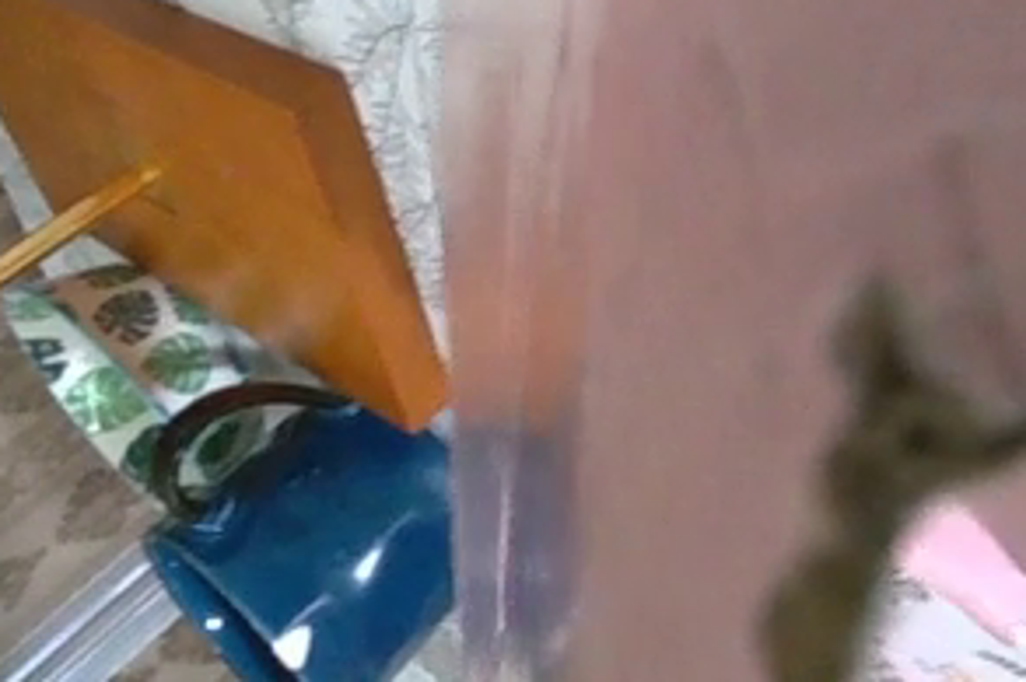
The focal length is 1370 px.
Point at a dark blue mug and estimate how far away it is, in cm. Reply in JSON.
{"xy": [309, 561], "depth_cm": 40.7}
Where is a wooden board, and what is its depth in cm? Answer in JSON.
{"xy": [264, 225], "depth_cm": 38.8}
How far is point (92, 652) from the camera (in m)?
0.867
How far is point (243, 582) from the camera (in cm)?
39.9
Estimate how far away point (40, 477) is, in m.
0.789
